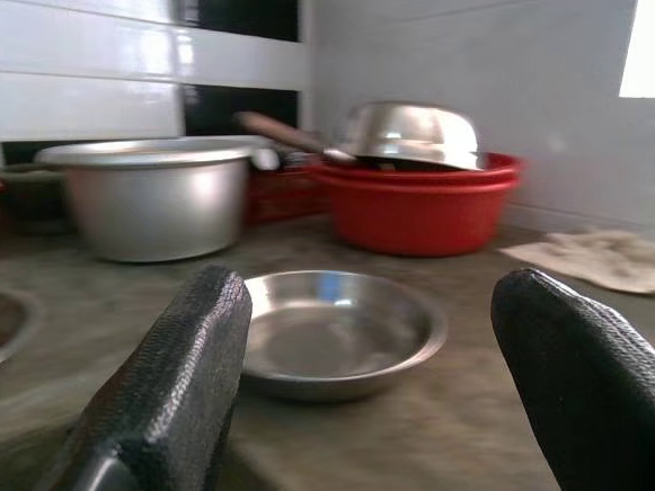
How far does the camera sit from the spot at pixel <426, 467>?
22.8 centimetres, roughly.
How far from the spot at pixel <426, 467> is the spot at pixel <186, 26>?
Straight line: 84.1 centimetres.
Please report the distance between the lens and the spot at pixel <8, 471>.
That's 24.7 centimetres.
need distance the spot at pixel <0, 106> to the spot at pixel <334, 306>
About 63.3 centimetres, straight-line.
What's the range from the camera to the spot at pixel <334, 306>?
37.8 centimetres, roughly.
Need depth of the spot at pixel <186, 26> from the camera.
Depth: 82.5 centimetres.
What's the camera depth reading for the spot at pixel <7, 25>?
66.8 centimetres.
